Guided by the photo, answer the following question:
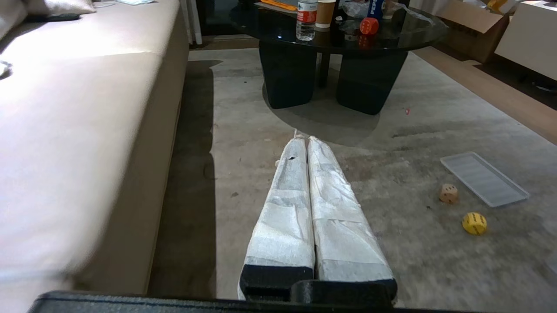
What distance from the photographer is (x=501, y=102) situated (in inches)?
63.12

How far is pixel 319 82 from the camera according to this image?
1.653 meters

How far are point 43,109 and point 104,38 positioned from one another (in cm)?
51.0

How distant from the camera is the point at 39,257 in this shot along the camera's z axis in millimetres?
349

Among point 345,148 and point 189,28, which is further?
point 189,28

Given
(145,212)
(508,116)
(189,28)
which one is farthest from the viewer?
(189,28)

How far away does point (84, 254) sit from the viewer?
0.366 metres

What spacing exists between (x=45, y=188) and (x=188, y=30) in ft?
6.355

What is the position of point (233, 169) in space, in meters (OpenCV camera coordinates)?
(-0.181, 0.031, 1.116)

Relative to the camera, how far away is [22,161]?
472 mm

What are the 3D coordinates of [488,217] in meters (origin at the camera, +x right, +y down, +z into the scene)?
(0.717, 0.192, 0.956)

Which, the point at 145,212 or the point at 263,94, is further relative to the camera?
the point at 263,94

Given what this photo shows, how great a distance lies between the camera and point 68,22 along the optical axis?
1099mm

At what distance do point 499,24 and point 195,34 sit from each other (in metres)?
2.126

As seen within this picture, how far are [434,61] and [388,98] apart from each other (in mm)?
798

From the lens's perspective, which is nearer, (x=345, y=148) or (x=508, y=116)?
(x=345, y=148)

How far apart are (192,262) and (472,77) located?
2.061 meters

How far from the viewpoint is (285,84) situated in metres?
1.374

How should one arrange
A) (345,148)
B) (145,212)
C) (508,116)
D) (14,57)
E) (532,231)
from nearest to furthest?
(145,212) < (14,57) < (532,231) < (345,148) < (508,116)

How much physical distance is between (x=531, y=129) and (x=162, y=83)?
67.23 inches

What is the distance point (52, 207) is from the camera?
0.406 metres

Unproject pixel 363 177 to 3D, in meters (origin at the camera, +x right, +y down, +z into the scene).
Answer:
(0.328, 0.061, 1.096)

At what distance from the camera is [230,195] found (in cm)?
101.2
